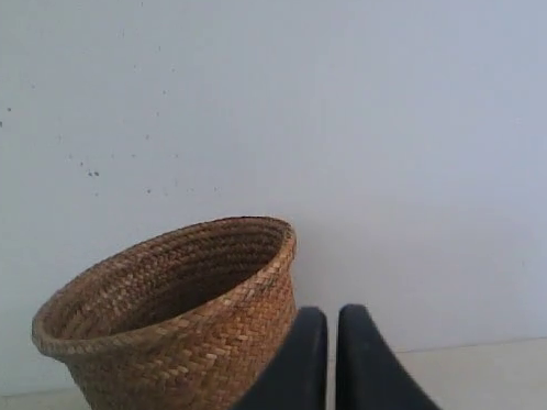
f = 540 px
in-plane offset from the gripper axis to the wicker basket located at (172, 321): 5 inches to the left and 7 inches down.
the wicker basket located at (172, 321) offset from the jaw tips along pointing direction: 11 inches.
